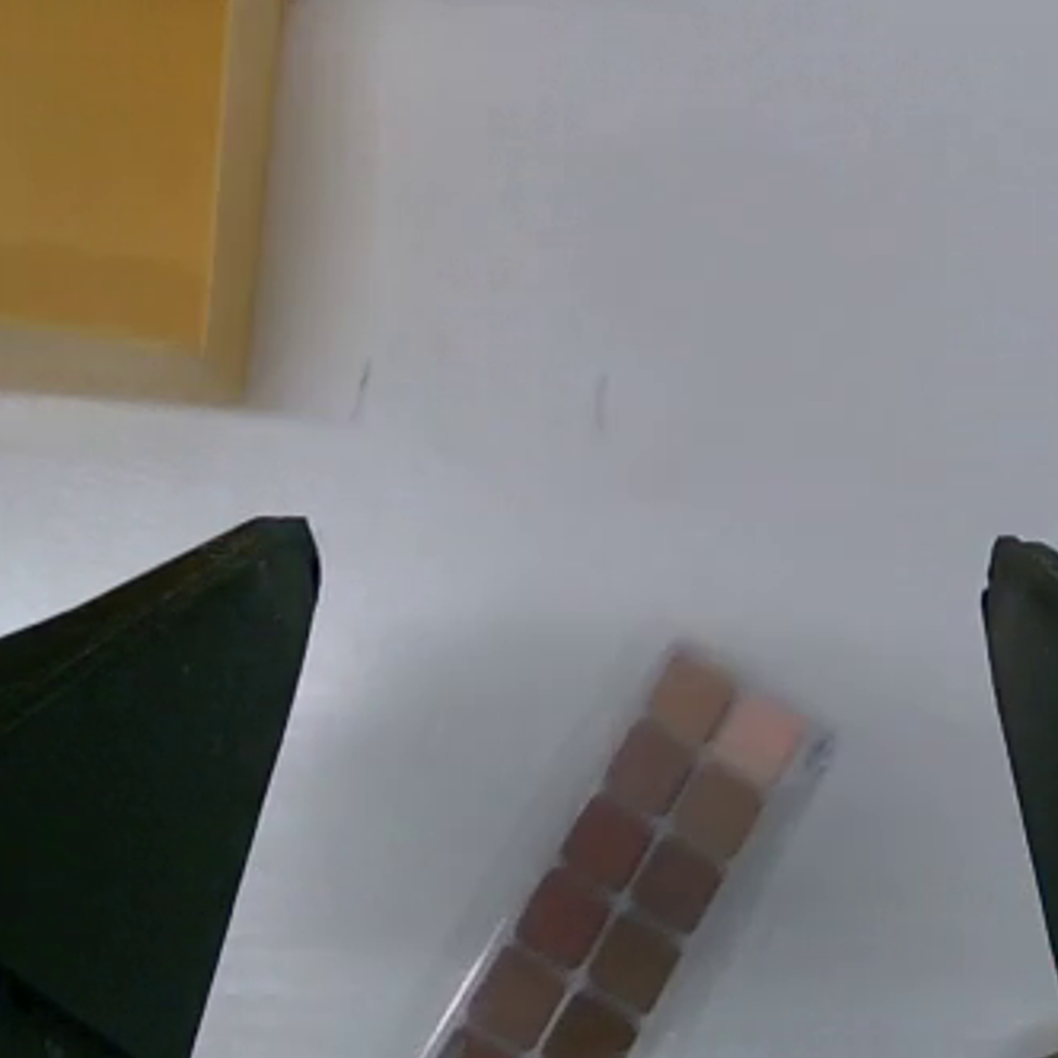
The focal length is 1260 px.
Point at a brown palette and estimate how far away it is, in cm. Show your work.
Position in the image: (540, 1043)
Edge pixels: (545, 871), (684, 955)
Size in the image = sqrt((684 - 545)^2 + (955 - 871)^2) = 162 px
Real size ≈ 4.1 cm
Distance = focal length * real size / size in the image = 1260 * 4.1 / 162 = 31.9 cm
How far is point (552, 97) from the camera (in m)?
0.367
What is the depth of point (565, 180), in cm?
36.1
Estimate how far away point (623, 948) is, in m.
0.310
